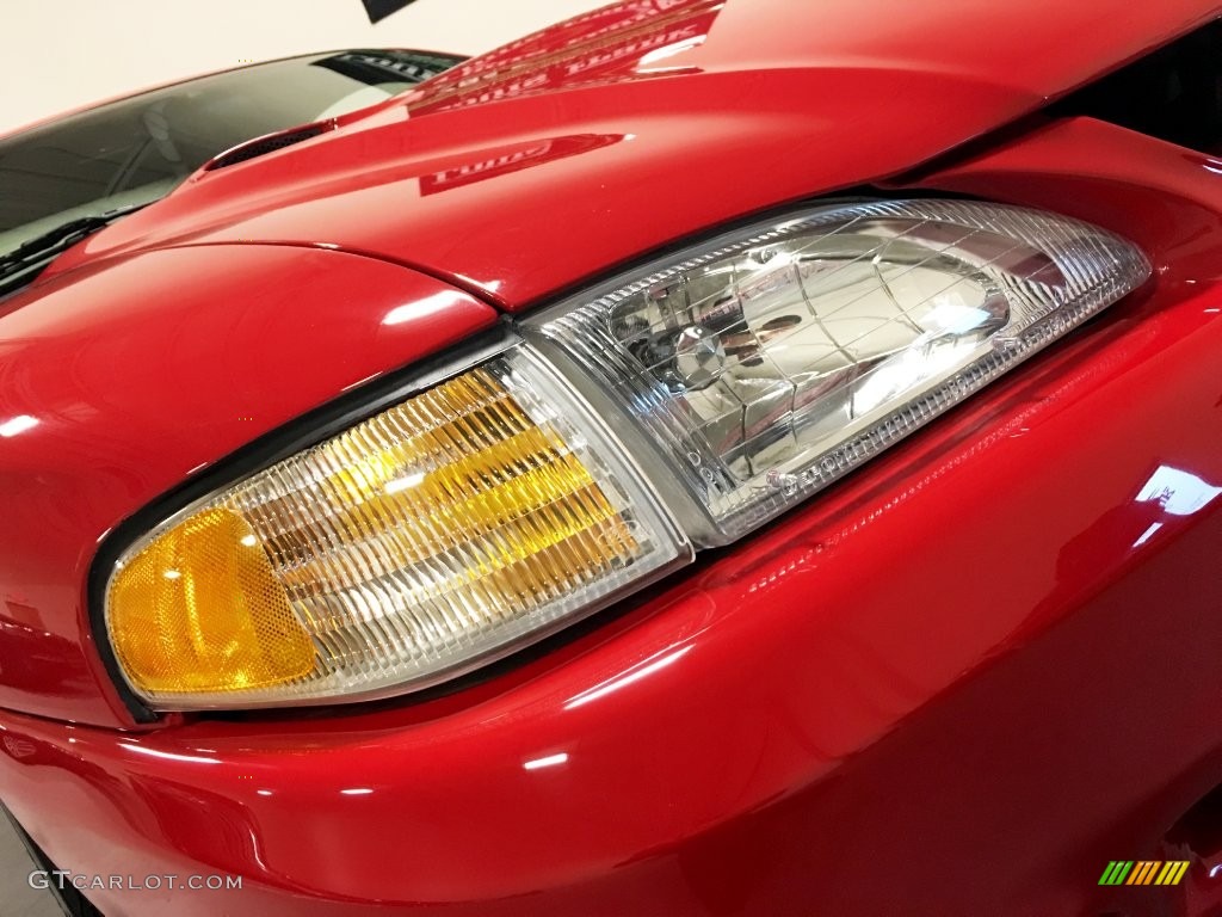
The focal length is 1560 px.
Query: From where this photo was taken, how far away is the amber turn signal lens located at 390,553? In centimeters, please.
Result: Around 68.4 cm
